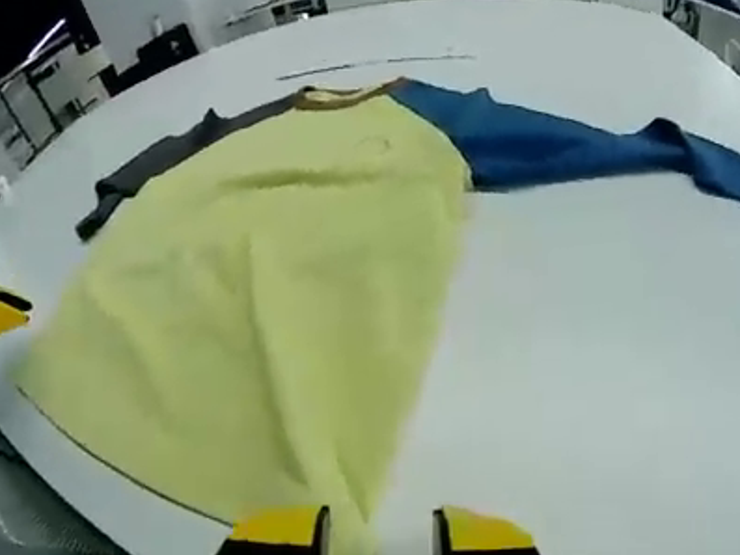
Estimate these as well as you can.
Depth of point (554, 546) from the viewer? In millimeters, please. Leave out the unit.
105

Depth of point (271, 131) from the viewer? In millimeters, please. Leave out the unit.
350

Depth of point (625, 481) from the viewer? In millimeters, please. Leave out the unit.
112

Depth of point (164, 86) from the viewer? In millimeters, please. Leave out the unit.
857

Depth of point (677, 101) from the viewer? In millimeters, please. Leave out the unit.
289

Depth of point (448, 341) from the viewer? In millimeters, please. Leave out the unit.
170

